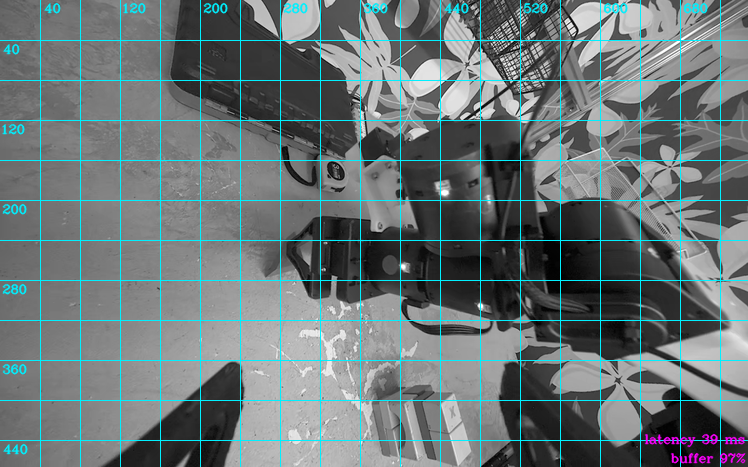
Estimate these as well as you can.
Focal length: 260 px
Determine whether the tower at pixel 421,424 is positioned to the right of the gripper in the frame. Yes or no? yes
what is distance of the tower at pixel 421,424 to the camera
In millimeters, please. 315
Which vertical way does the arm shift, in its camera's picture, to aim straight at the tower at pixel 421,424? down
